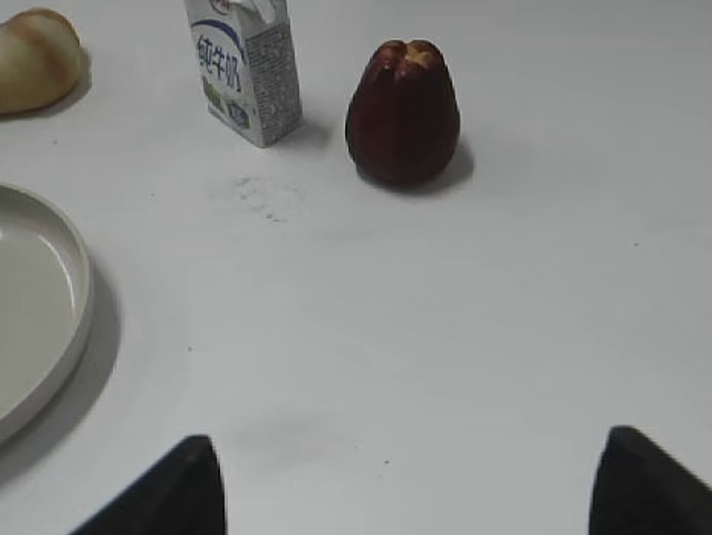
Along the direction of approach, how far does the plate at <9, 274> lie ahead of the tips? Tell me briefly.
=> Still 32.5 centimeters.
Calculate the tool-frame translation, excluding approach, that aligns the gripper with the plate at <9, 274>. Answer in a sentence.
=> Move 22.9 centimeters left and 7.6 centimeters down.
